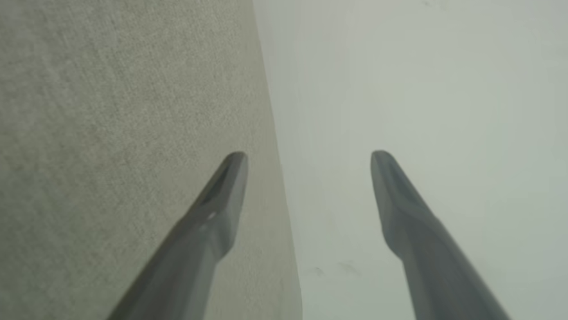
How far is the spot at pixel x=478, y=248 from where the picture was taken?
78.9 cm

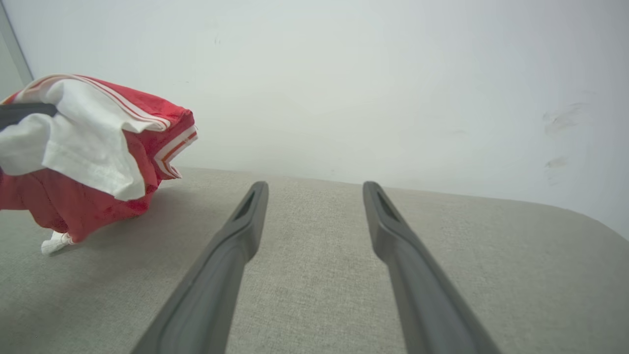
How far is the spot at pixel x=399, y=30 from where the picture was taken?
45.5 cm

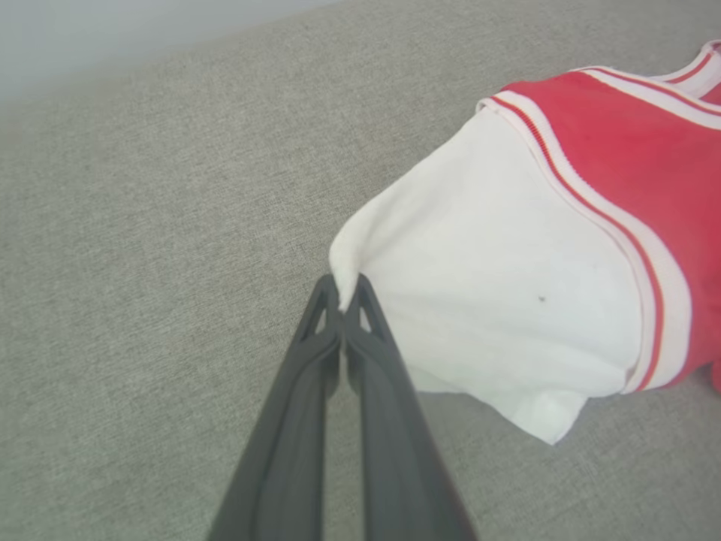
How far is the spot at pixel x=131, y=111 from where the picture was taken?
22.3 cm

